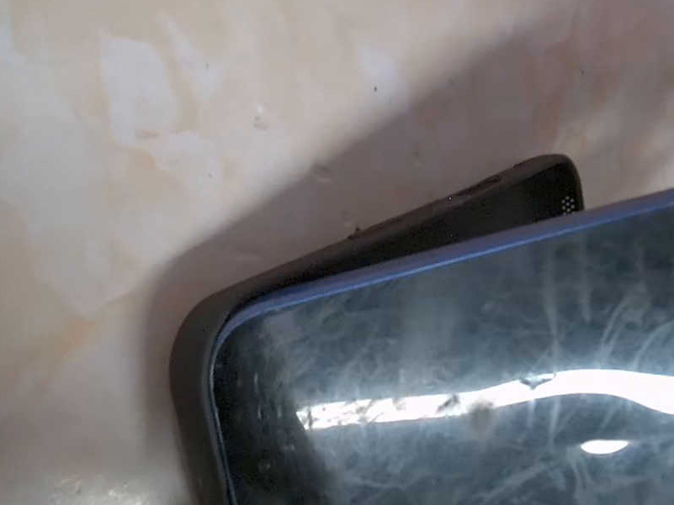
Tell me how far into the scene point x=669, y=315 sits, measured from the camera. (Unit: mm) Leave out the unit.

127

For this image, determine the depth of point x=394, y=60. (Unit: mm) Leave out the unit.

145

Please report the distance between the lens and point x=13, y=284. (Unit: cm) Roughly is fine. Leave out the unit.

8

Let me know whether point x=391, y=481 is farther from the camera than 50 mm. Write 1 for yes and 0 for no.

1

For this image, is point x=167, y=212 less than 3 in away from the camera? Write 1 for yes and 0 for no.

0

